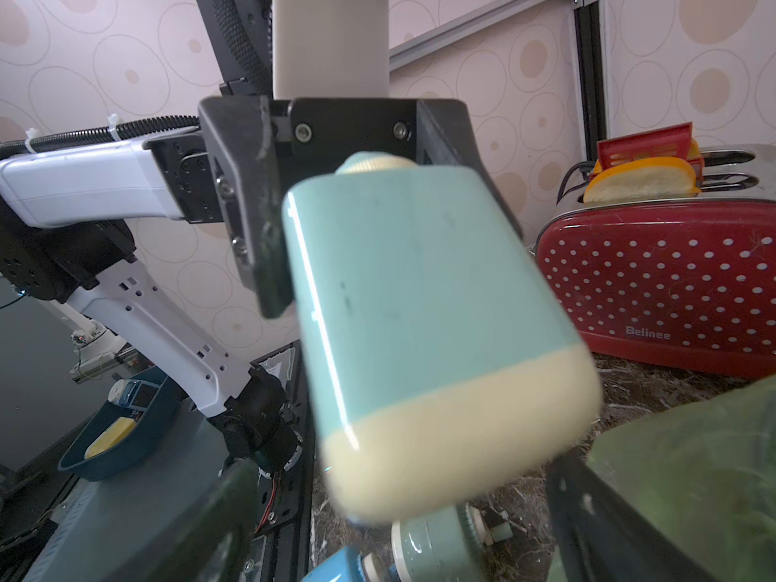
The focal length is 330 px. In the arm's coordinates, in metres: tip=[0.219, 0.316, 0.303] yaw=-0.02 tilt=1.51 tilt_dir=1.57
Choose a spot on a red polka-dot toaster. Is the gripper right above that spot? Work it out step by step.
Red polka-dot toaster: pixel (672, 282)
Where the gripper would land: (407, 475)
Error right in the image: about 0.239 m
Error up in the image: about 0.243 m
Image right, in the arm's axes = (cos(yaw), sin(yaw)) = (cos(-0.02), sin(-0.02)) = (1.000, -0.020)
Image up, in the arm's axes = (-sin(yaw), cos(yaw)) = (0.020, 1.000)
Move = error right * image right + error up * image up = 0.239 * (1.000, -0.020) + 0.243 * (0.020, 1.000) = (0.244, 0.238) m
Goal = tip + move = (0.219, 0.316) + (0.244, 0.238) = (0.463, 0.554) m
Length of the move = sqrt(0.244^2 + 0.238^2) = 0.341 m
Lined up (within 0.02 m)? 0.341 >= 0.02, so no
